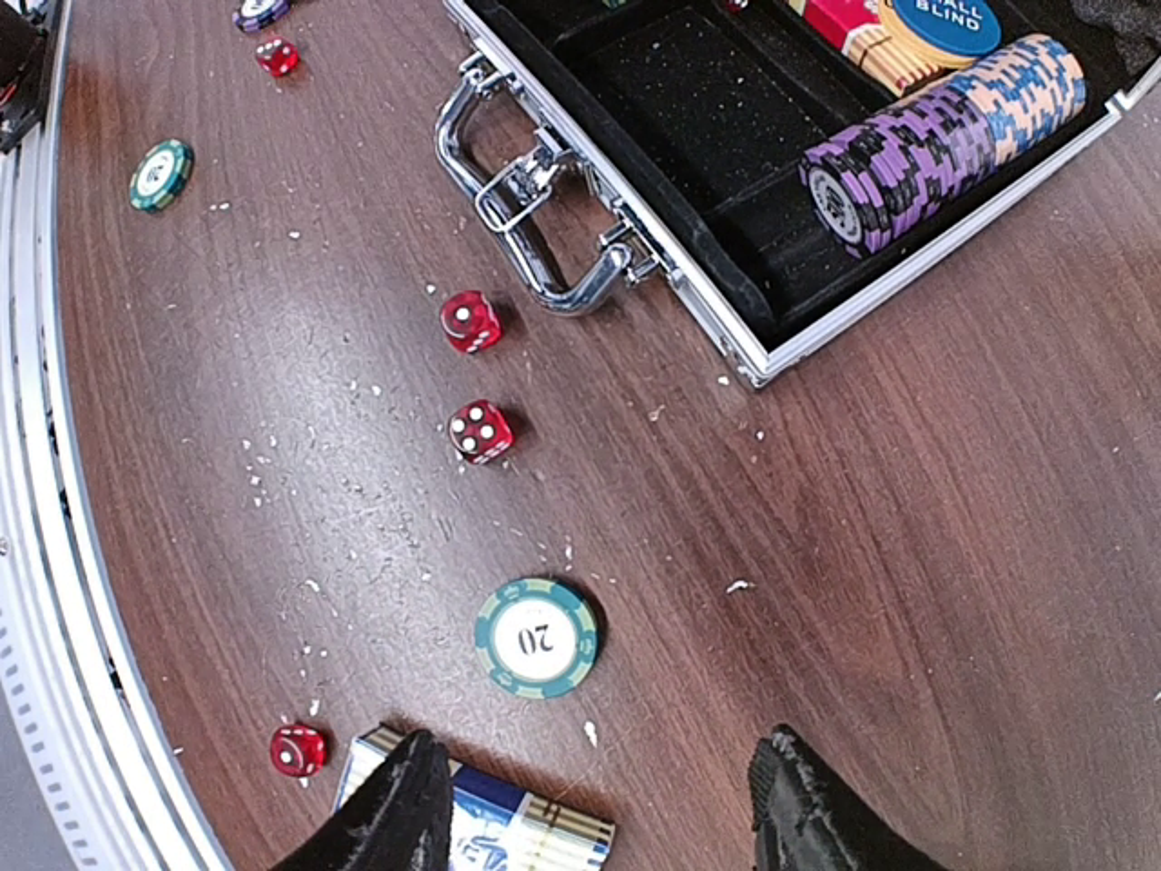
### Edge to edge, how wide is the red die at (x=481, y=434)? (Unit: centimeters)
1.8 centimeters

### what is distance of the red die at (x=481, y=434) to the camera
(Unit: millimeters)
190 millimeters.

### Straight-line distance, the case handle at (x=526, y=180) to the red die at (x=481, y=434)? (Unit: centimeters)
Roughly 8.7 centimeters.

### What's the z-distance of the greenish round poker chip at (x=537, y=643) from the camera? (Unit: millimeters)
It's about 187 millimeters away.

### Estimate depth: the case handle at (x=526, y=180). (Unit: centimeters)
19.7 centimeters.

